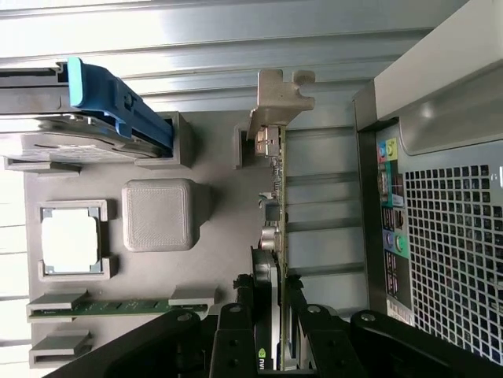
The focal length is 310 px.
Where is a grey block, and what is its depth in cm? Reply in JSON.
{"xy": [165, 212], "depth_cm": 12.1}
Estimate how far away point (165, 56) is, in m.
0.266
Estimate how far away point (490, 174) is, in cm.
13.7
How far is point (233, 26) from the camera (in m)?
0.265
